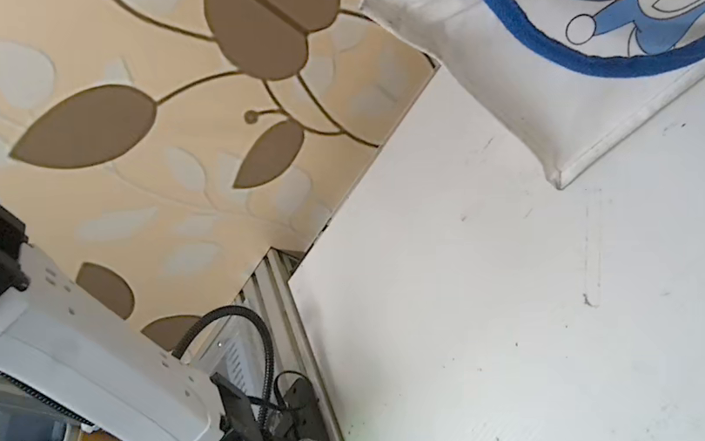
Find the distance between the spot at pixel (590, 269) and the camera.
17.5 in.
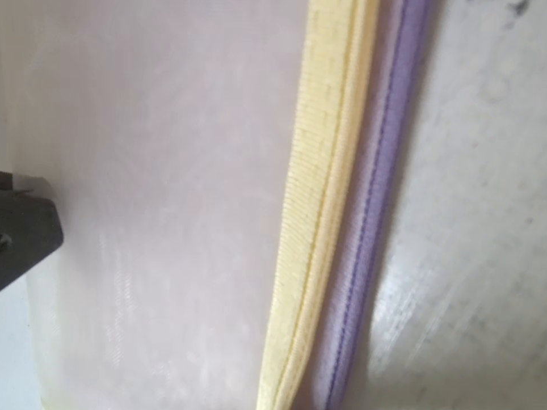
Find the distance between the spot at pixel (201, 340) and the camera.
4.2 in.
